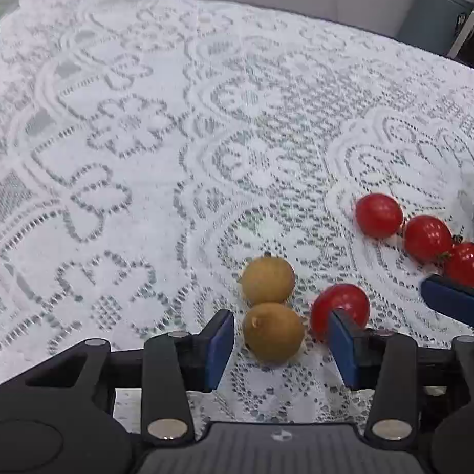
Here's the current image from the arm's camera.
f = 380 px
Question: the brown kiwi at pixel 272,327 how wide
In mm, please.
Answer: 25mm

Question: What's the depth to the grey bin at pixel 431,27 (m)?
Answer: 1.408m

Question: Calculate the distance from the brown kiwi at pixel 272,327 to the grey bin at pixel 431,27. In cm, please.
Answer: 168.3cm

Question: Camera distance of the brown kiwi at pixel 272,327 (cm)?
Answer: 15.6cm

